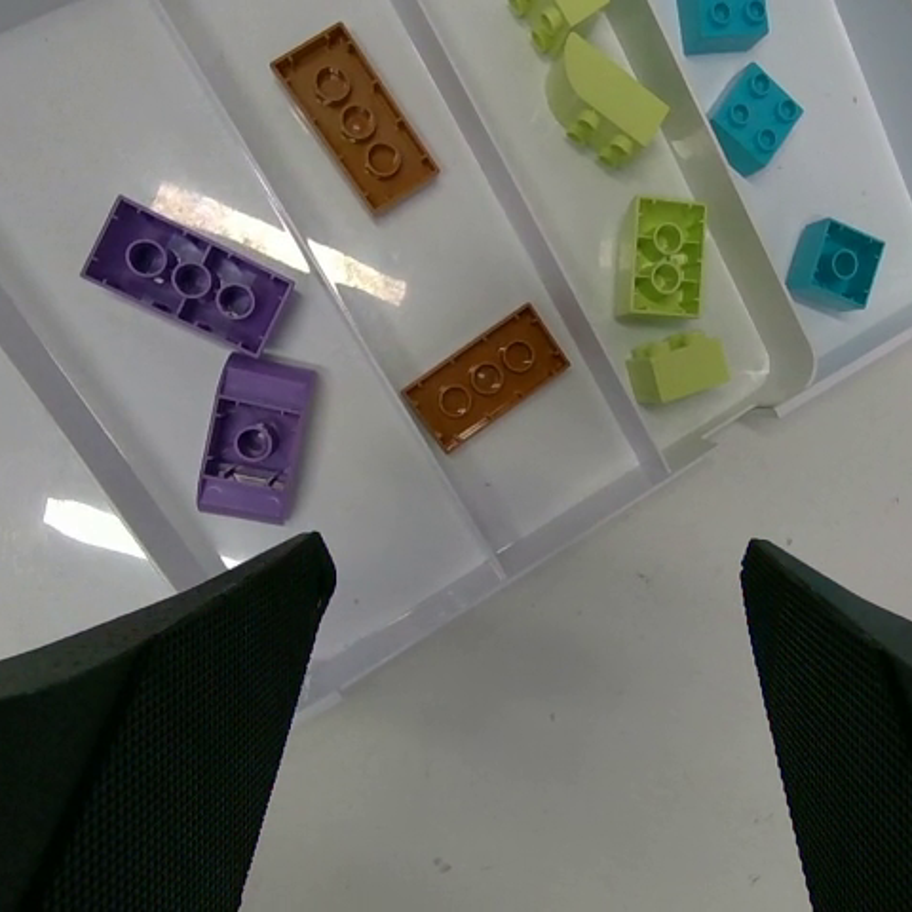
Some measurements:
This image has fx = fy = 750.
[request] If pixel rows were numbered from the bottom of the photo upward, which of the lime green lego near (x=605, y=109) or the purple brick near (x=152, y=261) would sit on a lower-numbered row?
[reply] the purple brick
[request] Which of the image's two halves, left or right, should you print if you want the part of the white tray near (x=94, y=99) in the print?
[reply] left
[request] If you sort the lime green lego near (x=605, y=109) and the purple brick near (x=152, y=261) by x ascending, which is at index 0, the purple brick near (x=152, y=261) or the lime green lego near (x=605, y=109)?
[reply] the purple brick
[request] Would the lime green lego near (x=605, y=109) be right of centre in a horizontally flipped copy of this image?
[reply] no
